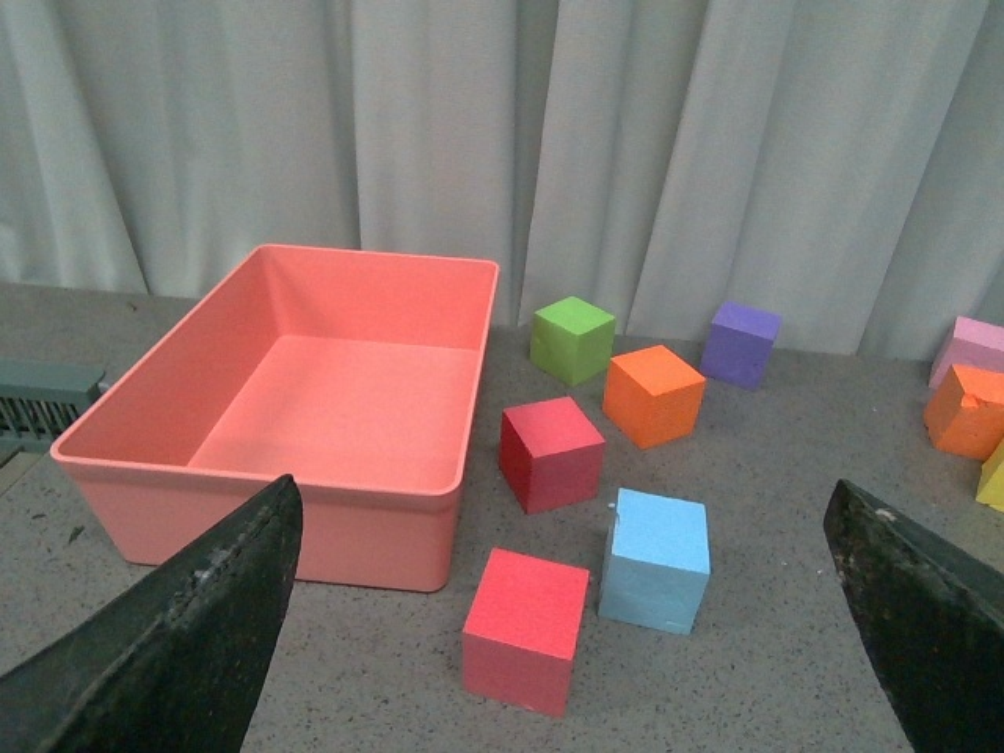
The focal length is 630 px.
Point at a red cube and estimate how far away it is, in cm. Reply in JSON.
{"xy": [552, 446], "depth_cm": 46.1}
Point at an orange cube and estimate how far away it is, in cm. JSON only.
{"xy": [653, 396], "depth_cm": 52.7}
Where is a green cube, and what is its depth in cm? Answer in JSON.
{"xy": [573, 330], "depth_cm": 61.7}
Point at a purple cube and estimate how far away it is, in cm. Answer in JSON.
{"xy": [744, 333], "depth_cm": 62.9}
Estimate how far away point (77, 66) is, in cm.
64.7
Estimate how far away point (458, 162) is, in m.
0.648
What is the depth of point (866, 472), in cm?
55.1
